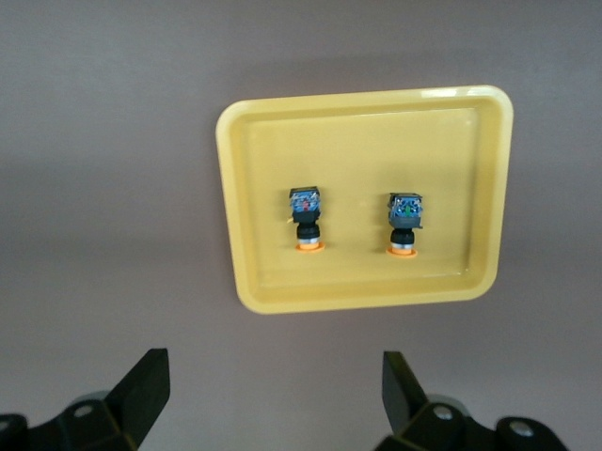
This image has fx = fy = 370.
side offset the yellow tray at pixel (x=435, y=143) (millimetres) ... right 174
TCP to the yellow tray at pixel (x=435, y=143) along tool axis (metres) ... 0.290
